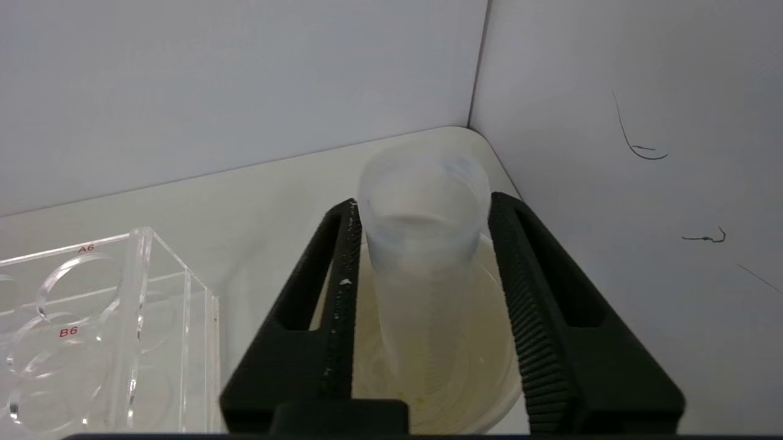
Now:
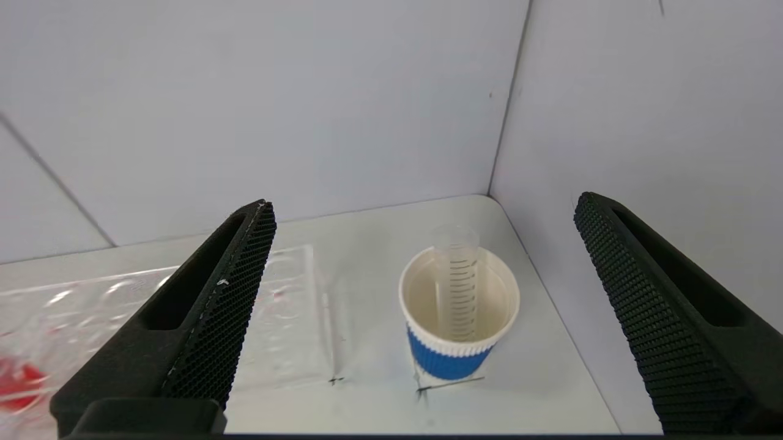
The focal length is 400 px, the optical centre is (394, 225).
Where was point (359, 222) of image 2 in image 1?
[274, 177]
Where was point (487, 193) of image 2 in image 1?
[466, 124]
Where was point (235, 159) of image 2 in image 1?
[22, 79]
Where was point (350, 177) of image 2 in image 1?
[247, 106]
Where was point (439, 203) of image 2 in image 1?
[395, 141]
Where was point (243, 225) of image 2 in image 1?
on the gripper
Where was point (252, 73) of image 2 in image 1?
out of view
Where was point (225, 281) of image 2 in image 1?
on the gripper
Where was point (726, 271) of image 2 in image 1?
out of view
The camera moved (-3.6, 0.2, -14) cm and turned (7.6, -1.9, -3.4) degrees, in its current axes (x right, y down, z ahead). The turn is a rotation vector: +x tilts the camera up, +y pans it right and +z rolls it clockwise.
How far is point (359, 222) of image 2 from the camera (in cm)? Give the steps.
Same point in image 1: (274, 177)
Lens distortion: small
With the camera's turn undone = (274, 177) rotated by (-7.6, 1.9, 3.4) degrees = (291, 224)
Parallax in x = 291 - 359 = -68 px
Pixels from centre = 291 - 394 = -103 px
Depth = (focal length · move right - pixels from centre · move ahead) / parallax = (400 · (-3.6) - (-103) · (-14)) / (-68) = (-1440 - 1442) / (-68) = -2882 / (-68) = 42.4 cm
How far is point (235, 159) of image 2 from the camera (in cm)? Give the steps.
Same point in image 1: (22, 79)
Lens distortion: small
With the camera's turn undone = (22, 79) rotated by (-7.6, 1.9, 3.4) degrees = (67, 120)
Parallax in x = 67 - 235 = -168 px
Pixels from centre = 67 - 394 = -327 px
Depth = (focal length · move right - pixels from centre · move ahead) / parallax = (400 · (-3.6) - (-327) · (-14)) / (-168) = (-1440 - 4578) / (-168) = -6018 / (-168) = 35.8 cm
